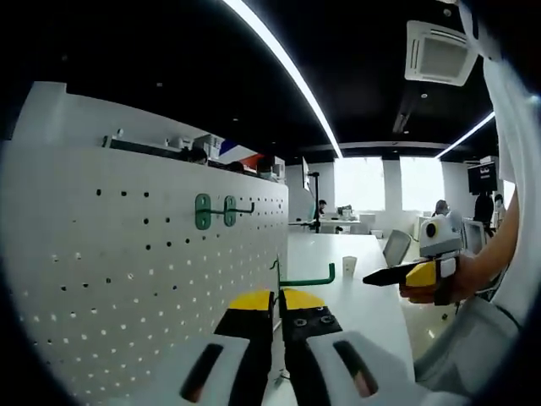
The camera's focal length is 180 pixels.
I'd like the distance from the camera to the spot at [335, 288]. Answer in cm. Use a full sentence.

From the lens, the spot at [335, 288] is about 62.1 cm away.

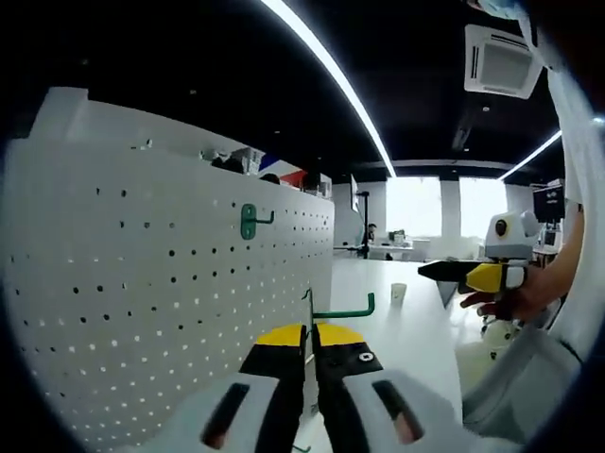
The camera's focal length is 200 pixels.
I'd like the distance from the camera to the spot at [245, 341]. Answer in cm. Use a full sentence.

From the lens, the spot at [245, 341] is about 23.5 cm away.

